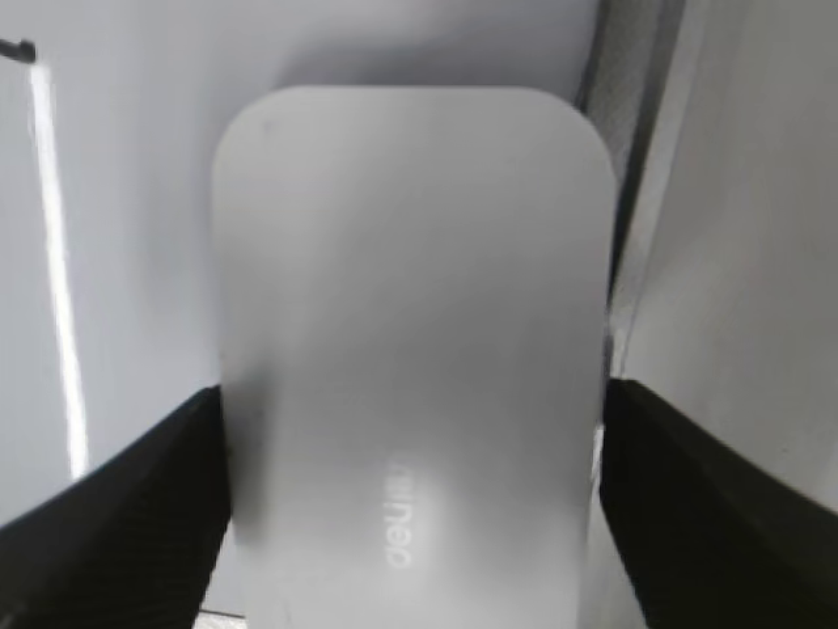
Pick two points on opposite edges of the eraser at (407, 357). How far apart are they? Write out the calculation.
True span ≈ 6.1 cm
Edges: (221, 357), (602, 357)
Span in the image = 602 − 221 = 381 px
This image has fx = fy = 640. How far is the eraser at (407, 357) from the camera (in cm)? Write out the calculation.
Depth = focal length × true span / span in the image = 640 × 6.1 / 381 = 10.2 cm
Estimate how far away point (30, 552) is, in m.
0.069
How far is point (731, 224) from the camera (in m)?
0.135
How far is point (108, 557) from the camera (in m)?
0.073
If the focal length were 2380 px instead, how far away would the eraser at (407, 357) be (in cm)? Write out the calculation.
Depth = focal length × true span / span in the image = 2380 × 6.1 / 381 = 38.1 cm
